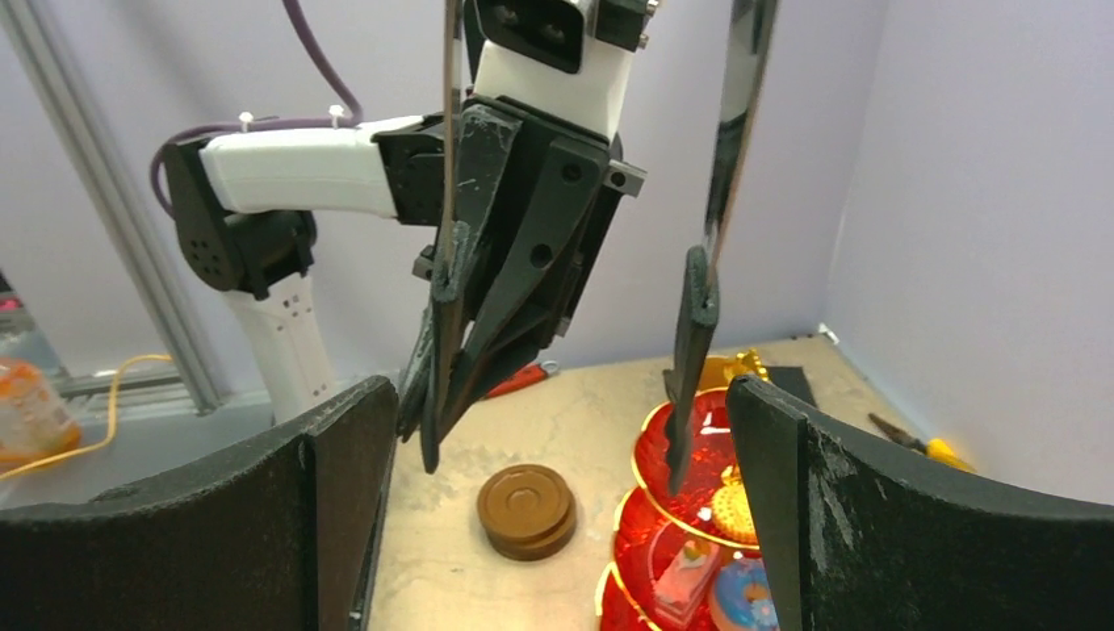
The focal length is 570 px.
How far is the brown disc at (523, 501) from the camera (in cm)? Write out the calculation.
True span ≈ 11.8 cm
Endpoints: (507, 469), (550, 555)
Span in the image = √((550 - 507)² + (555 - 469)²) = 96 px
Depth = focal length × true span / span in the image = 570 × 11.8 / 96 = 70.1 cm
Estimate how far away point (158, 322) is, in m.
0.811
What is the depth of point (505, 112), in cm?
21.4
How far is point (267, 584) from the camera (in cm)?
8.5
